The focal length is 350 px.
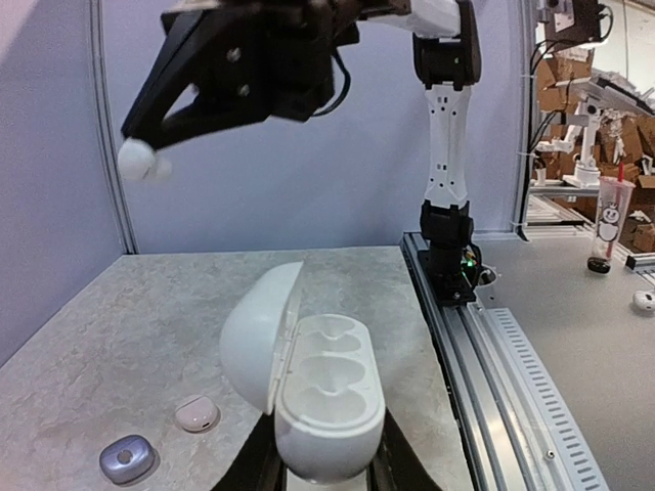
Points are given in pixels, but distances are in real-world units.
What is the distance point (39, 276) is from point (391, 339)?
2.220 feet

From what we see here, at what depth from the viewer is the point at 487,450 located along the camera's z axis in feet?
0.935

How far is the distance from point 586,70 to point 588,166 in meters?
2.955

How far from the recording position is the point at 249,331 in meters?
0.071

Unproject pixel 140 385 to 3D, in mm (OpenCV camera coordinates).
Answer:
(-246, 194, 396)

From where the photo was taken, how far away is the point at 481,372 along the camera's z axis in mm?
388

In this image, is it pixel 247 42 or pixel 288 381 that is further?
pixel 247 42

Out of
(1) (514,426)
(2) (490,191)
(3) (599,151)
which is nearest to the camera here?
(1) (514,426)

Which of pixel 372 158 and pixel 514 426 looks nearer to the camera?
pixel 514 426

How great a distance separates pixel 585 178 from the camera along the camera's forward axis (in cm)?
105.8

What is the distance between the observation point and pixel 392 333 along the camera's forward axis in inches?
19.00

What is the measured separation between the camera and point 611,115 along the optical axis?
272.7cm

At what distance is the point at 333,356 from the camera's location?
8.0 cm

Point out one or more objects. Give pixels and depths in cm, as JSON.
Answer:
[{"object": "open white case", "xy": [323, 394], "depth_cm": 6.7}]

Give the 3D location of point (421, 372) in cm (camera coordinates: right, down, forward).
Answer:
(12.1, 16.5, 40.4)

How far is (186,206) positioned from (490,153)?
0.747m

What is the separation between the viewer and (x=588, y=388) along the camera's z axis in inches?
12.78
